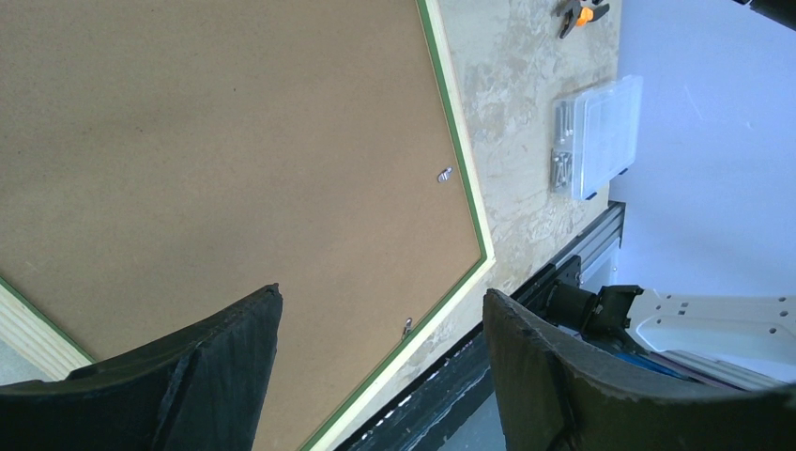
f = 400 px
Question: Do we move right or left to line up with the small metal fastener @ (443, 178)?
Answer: right

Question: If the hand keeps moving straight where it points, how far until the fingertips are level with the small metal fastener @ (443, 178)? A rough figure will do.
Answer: around 0.21 m

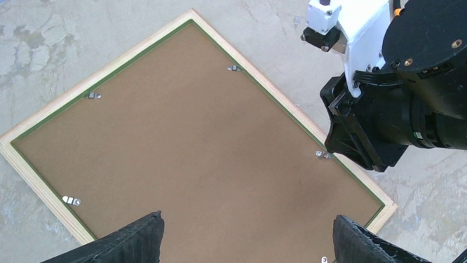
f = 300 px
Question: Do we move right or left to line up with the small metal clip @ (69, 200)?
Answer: left

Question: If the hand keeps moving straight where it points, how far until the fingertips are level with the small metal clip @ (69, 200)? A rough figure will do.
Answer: around 0.15 m

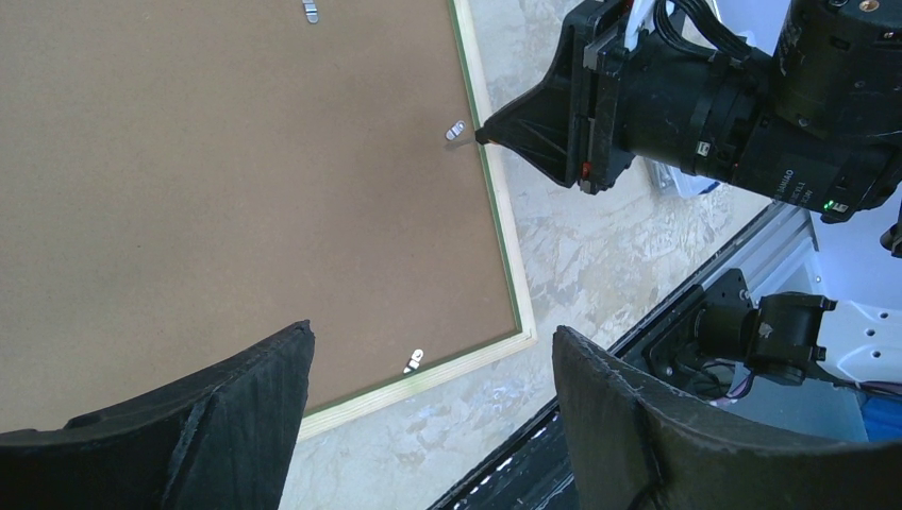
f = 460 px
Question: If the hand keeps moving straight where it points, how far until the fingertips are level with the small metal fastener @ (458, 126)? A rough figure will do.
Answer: around 0.26 m

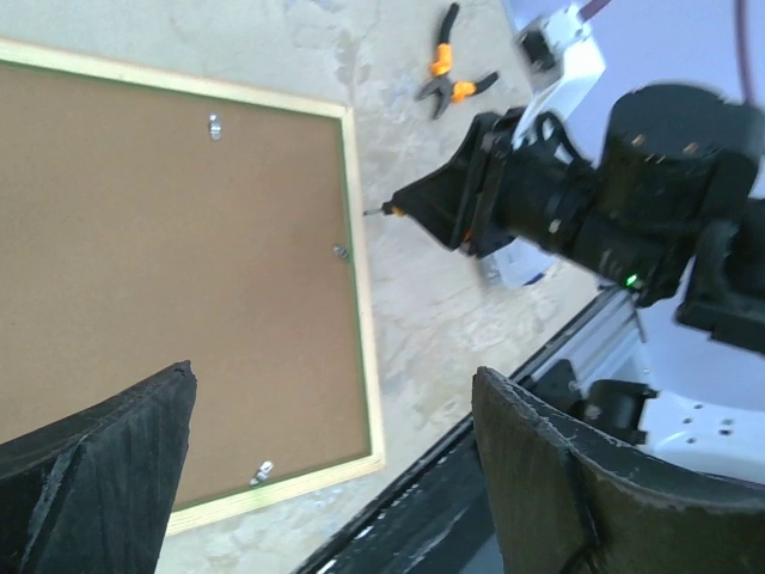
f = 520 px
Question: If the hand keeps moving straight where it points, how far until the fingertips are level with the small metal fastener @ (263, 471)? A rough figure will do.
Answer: around 0.08 m

